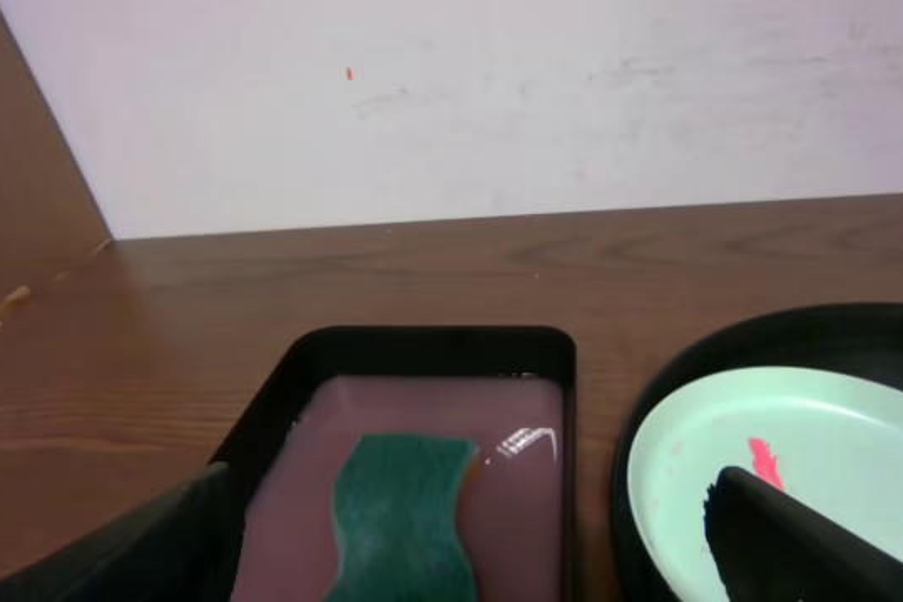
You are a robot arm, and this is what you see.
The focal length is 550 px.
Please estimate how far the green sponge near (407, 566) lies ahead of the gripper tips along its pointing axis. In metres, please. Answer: 0.089 m forward.
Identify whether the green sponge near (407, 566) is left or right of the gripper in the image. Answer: My answer: left.
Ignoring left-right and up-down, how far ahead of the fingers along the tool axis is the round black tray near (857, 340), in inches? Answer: Still 9.5 in.
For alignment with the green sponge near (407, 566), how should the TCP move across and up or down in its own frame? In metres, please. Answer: Aligning the claw with the green sponge near (407, 566) in gripper coordinates takes 0.029 m to the left and 0.133 m down.
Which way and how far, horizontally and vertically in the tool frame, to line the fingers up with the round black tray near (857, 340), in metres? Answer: Move 0.254 m to the right and 0.109 m down.
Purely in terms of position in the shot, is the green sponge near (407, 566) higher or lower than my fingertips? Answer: The green sponge near (407, 566) is lower in the shot.
